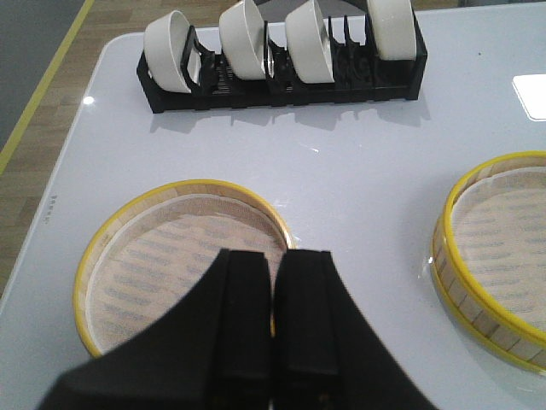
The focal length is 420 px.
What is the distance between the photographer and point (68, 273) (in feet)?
1.626

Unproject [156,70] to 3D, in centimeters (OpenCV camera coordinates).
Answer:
(-16.6, -16.4, 59.6)

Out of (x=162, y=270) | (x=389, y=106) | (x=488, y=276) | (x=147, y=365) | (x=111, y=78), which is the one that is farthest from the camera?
(x=111, y=78)

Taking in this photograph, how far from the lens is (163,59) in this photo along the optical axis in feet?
1.913

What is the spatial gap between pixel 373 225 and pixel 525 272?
158mm

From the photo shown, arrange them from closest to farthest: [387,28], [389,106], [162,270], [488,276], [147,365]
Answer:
[147,365], [488,276], [162,270], [387,28], [389,106]

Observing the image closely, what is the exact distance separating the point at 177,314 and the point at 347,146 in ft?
1.688

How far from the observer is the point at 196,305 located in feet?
0.282

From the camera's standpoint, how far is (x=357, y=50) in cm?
66.1

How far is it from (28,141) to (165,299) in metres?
1.762

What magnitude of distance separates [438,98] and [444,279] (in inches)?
11.95

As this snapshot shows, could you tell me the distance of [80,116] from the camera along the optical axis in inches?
25.91

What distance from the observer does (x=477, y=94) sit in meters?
0.615

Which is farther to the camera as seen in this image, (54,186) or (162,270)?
(54,186)

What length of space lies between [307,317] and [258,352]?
14 millimetres

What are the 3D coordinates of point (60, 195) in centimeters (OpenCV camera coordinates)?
(-28.7, 1.2, 56.6)

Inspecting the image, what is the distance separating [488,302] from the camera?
36.1cm

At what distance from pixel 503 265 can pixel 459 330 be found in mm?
79

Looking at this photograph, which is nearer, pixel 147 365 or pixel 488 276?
pixel 147 365

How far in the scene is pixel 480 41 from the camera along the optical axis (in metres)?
0.688

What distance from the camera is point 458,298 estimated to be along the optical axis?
0.403 m

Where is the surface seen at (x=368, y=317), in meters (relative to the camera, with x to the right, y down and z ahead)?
(0.097, 0.134, 0.431)

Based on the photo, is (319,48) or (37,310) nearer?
(37,310)
